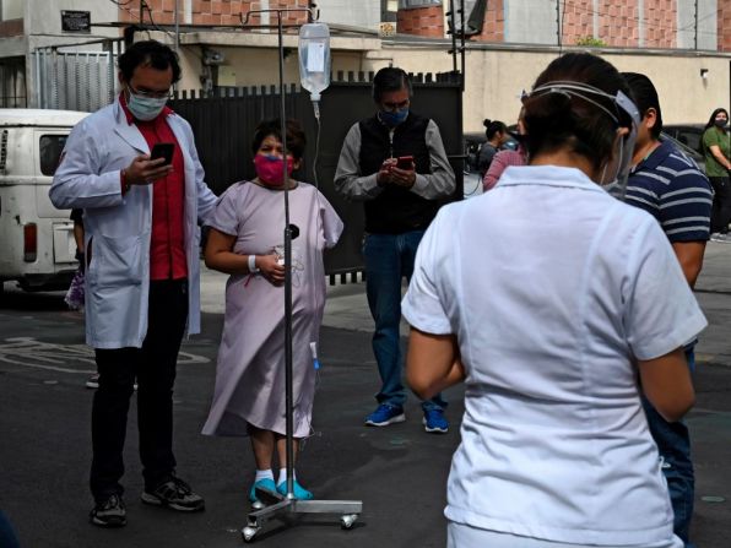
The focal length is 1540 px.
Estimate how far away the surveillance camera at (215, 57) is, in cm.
2606.2
